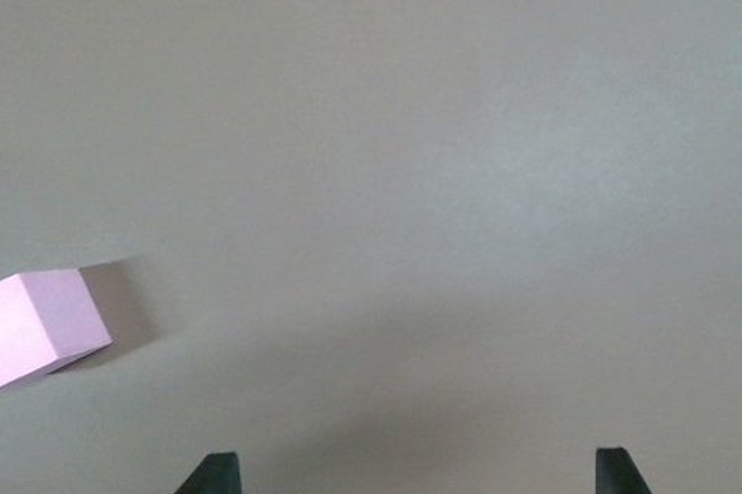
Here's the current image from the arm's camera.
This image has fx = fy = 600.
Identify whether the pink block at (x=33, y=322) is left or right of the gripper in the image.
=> left
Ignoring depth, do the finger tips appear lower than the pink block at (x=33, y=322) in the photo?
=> yes
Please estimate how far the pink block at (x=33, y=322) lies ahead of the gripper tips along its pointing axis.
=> about 22.1 cm
